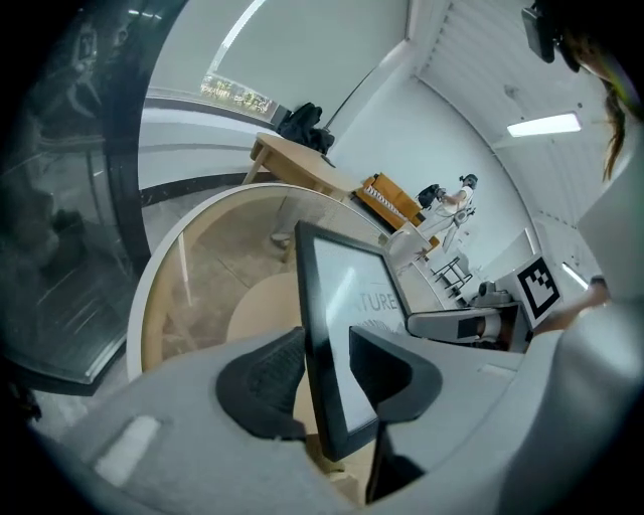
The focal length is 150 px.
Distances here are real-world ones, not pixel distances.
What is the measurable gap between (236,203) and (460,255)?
3.65 metres

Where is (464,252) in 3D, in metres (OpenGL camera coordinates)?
(3.050, 0.036, -2.622)

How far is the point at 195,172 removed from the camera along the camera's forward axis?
1.965 ft

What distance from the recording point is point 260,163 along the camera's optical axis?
1.968 feet

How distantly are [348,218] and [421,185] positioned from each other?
2977mm

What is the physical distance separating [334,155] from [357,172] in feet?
2.63

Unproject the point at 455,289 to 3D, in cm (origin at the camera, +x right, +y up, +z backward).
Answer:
(325.2, -85.8, -304.1)

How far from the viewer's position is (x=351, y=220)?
448mm

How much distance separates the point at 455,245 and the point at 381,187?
6.528ft

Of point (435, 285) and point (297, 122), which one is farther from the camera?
point (435, 285)

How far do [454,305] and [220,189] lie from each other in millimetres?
3949

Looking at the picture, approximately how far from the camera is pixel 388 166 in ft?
8.27

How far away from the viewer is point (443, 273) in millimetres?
2703

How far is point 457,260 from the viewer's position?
7.689ft

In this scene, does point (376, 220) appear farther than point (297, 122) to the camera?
Yes

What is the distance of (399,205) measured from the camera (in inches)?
104.20

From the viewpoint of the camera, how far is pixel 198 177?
638mm

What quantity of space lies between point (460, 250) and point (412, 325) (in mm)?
3662

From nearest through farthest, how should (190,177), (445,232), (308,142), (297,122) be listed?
(190,177) < (297,122) < (308,142) < (445,232)

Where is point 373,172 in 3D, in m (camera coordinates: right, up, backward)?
(0.962, 1.586, -2.655)

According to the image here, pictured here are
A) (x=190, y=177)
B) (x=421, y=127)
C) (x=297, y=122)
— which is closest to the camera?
(x=190, y=177)

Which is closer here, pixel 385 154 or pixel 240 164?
pixel 240 164

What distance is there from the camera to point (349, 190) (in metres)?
0.65
